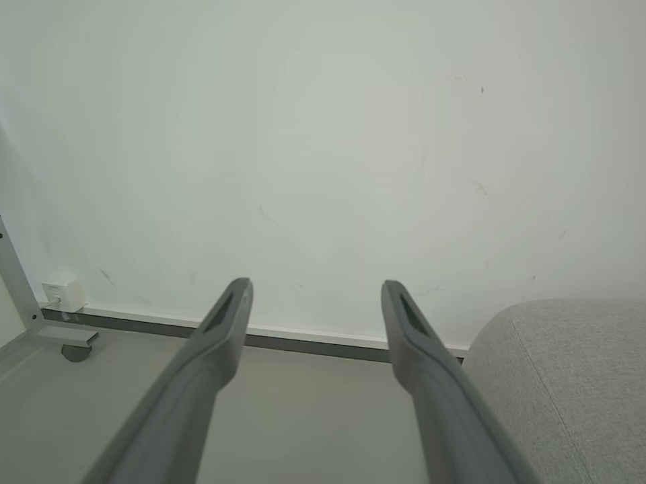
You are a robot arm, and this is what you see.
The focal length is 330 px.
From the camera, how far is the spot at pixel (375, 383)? 72.8 cm
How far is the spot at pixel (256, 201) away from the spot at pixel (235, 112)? 17.2 cm
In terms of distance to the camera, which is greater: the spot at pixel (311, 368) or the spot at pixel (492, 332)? the spot at pixel (311, 368)
